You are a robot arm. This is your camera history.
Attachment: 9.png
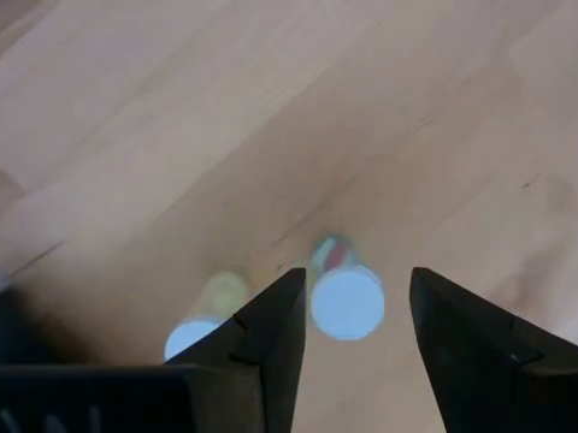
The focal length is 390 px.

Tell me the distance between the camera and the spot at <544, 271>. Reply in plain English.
Seen from the camera, the spot at <544, 271> lies at a depth of 19.8 centimeters.
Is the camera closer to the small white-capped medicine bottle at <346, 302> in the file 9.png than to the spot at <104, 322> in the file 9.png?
yep
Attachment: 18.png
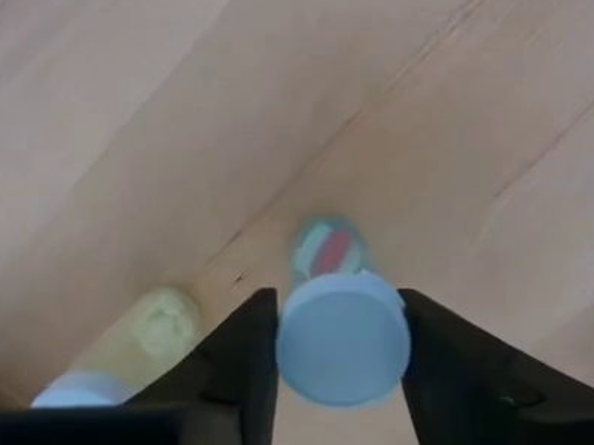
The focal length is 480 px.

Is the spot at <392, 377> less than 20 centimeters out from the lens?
yep
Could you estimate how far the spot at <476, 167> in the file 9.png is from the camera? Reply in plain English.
The picture puts the spot at <476, 167> in the file 9.png at a depth of 18.7 centimeters.
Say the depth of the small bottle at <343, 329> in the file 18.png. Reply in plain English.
From where the picture was taken, the small bottle at <343, 329> in the file 18.png is about 9.1 centimeters away.
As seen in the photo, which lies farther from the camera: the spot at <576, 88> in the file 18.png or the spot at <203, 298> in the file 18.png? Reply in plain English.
Between the spot at <203, 298> in the file 18.png and the spot at <576, 88> in the file 18.png, the one that lies farther from the camera is the spot at <203, 298> in the file 18.png.
